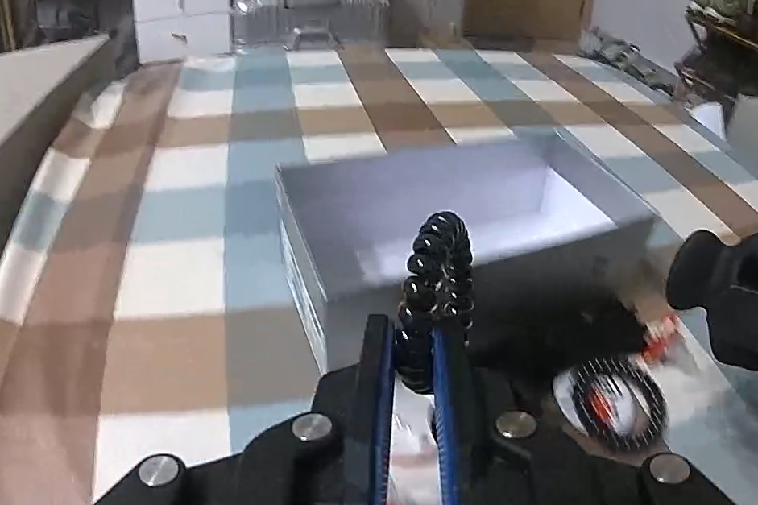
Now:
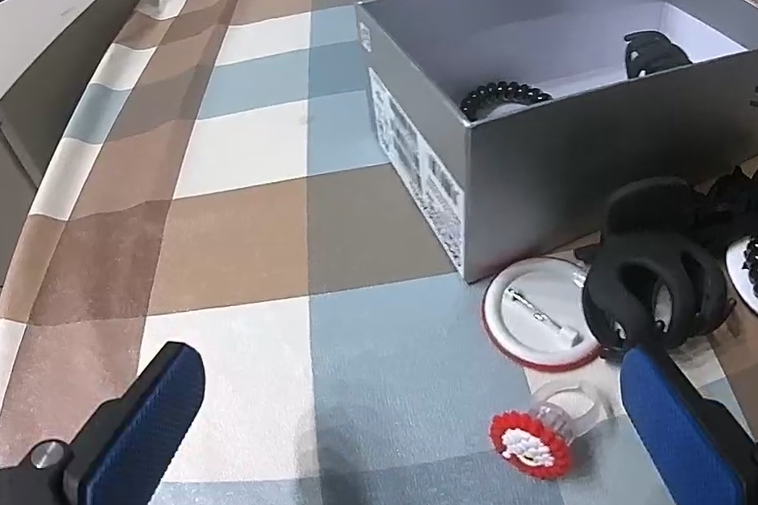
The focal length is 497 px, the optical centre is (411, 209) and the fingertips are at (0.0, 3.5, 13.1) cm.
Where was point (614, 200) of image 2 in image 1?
[465, 345]
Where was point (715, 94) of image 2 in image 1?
[561, 266]
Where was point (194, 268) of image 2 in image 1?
[135, 381]
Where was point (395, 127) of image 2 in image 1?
[296, 278]
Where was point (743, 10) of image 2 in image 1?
[606, 181]
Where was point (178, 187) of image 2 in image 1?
[117, 309]
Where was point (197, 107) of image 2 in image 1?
[130, 231]
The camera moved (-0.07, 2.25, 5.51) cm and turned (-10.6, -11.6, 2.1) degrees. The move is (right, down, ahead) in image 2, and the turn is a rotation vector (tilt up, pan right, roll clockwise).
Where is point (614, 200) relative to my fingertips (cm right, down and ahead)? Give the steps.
Match in image 1: (465, 345)
Lens distortion: too large to triangulate
Estimated depth ~ 13.2 cm
Right of the camera ~ 5.7 cm
Down from the camera ~ -0.3 cm
From the fingertips = (right, down, depth) - fingertips = (5.7, -0.3, 13.2) - (0.0, 3.5, 13.1) = (5.7, -3.8, 0.1) cm
Would the fingertips close on that exact spot? no
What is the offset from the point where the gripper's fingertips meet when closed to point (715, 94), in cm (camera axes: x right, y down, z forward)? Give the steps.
Match in image 1: (561, 266)
Lens distortion: too large to triangulate
Estimated depth ~ 15.0 cm
Right of the camera ~ 10.8 cm
Down from the camera ~ -4.1 cm
From the fingertips = (right, down, depth) - fingertips = (10.8, -4.1, 15.0) - (0.0, 3.5, 13.1) = (10.8, -7.6, 1.9) cm
Would the fingertips close on that exact spot? no
